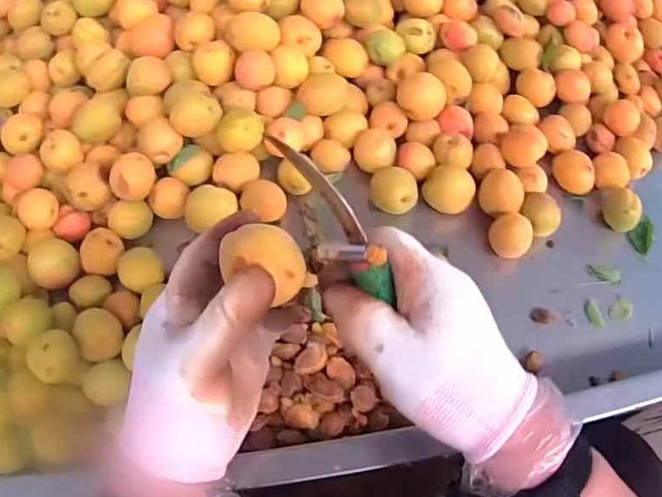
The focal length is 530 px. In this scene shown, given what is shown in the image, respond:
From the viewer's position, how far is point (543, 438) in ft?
0.769

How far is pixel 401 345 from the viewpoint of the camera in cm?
24.3

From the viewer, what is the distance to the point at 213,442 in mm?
261

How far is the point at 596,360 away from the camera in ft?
1.470

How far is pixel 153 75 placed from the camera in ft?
1.557

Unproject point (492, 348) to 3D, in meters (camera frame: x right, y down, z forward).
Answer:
(0.081, 0.047, 0.251)

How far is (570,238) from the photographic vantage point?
0.506m

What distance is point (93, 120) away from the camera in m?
0.476

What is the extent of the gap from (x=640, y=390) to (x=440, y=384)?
0.265 metres

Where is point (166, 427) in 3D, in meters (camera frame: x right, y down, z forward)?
(-0.084, 0.091, 0.251)

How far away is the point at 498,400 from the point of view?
0.239m

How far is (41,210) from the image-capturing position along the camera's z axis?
434 mm

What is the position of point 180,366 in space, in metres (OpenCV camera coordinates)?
(-0.073, 0.057, 0.246)
